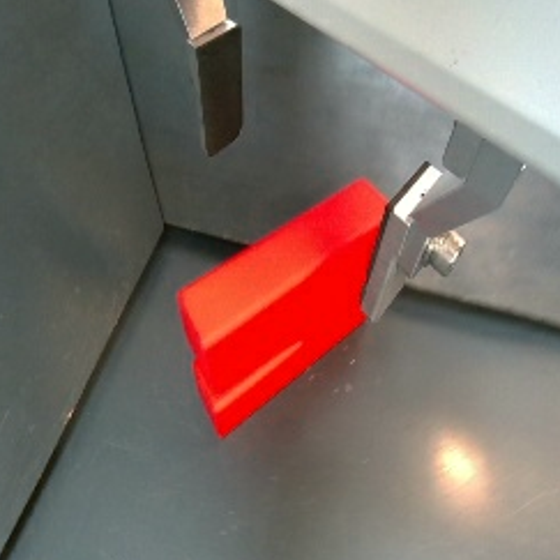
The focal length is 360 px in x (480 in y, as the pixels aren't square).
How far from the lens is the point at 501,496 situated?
0.553ft

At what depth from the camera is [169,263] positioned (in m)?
0.232

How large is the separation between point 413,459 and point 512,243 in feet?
0.360

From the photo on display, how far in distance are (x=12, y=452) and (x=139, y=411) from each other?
0.177 feet

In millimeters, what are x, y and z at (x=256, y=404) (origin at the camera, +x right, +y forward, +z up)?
(-12, 180, -47)

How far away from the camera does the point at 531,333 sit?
0.707ft

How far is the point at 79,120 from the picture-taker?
0.668ft

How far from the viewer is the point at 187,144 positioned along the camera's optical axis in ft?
0.762

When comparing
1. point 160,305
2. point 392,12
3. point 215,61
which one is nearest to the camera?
point 392,12

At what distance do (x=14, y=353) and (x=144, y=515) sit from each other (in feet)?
0.262

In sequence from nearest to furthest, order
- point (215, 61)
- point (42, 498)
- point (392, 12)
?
point (392, 12) → point (215, 61) → point (42, 498)

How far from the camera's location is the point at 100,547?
151 millimetres

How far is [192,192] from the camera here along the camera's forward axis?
23.3 cm

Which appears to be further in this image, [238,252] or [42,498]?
[238,252]

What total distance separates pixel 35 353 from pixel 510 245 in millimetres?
252

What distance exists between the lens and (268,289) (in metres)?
0.142

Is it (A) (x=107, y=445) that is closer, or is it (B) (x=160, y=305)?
(A) (x=107, y=445)

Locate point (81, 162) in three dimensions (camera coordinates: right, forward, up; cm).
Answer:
(-11.3, 20.0, 5.0)

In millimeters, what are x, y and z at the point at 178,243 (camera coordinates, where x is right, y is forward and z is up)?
(-68, 241, 19)

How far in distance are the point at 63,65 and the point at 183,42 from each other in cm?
7.2

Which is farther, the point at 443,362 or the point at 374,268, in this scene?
the point at 443,362

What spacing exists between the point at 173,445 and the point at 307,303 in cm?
8.4

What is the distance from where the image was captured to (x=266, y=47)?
223mm
